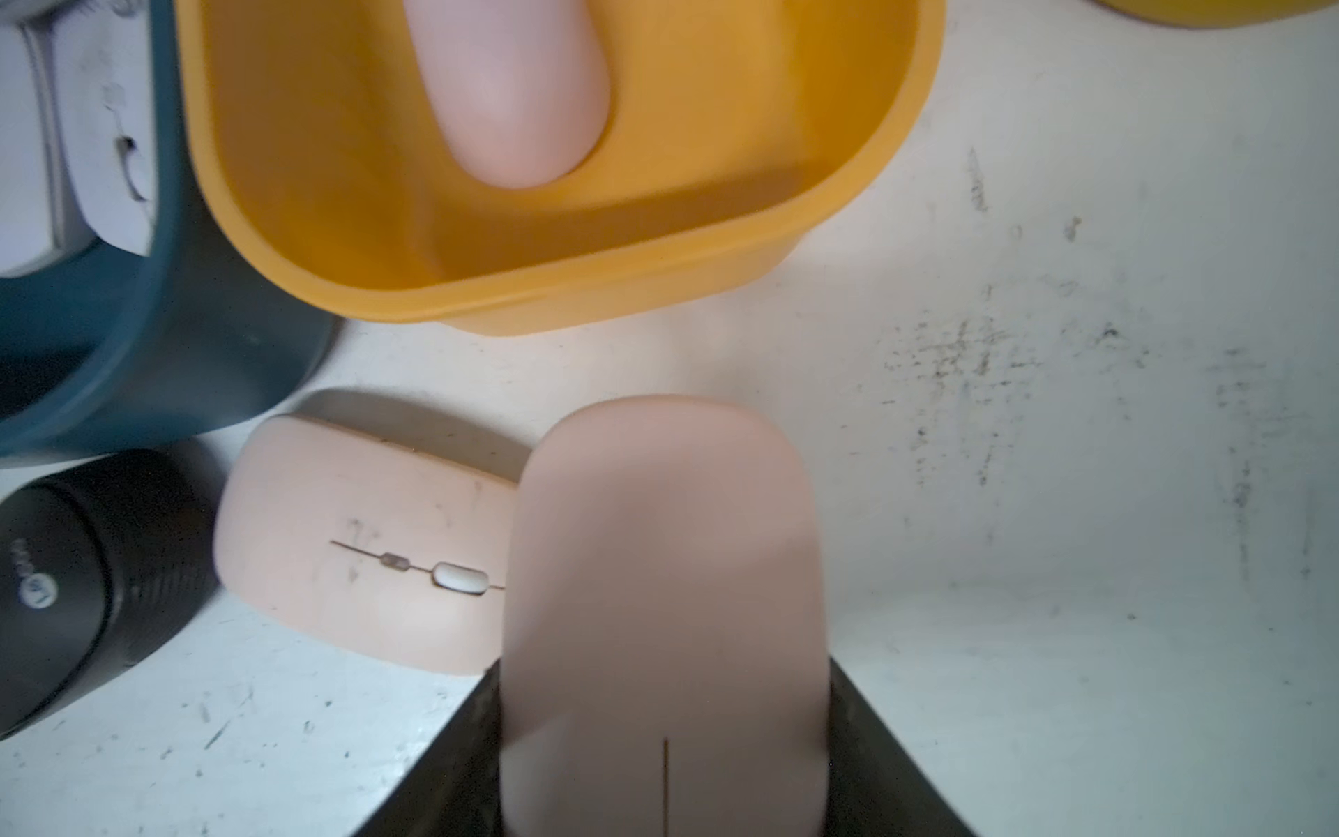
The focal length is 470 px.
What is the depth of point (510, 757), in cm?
7.2
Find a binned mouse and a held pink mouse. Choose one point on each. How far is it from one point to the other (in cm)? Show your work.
Binned mouse: at (506, 88), depth ≈ 13.8 cm
Held pink mouse: at (663, 536), depth ≈ 7.9 cm
Gap in the image plane ≈ 11.8 cm
Depth gap = 13.8 - 7.9 = 5.9 cm
Distance = sqrt(gap in the image plane^2 + depth gap^2) = sqrt(11.8^2 + 5.9^2) = 13.2 cm
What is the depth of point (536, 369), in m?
0.16
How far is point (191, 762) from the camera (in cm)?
15.6
